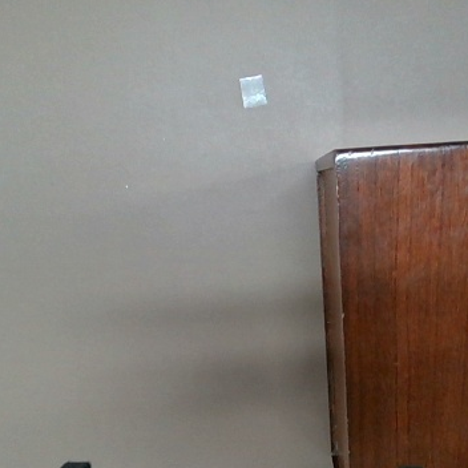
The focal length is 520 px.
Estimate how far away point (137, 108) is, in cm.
53.4
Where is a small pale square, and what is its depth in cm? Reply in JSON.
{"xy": [254, 92], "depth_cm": 53.1}
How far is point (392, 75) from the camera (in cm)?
52.8
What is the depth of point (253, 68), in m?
0.527
